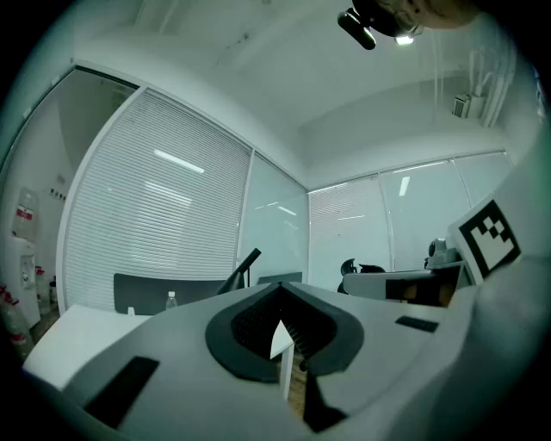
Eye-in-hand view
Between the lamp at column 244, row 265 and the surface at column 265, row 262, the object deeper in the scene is the surface at column 265, row 262.
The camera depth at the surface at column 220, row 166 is 105.6cm.
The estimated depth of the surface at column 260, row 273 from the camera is 121.5cm.
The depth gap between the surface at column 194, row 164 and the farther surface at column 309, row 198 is 125.9cm.
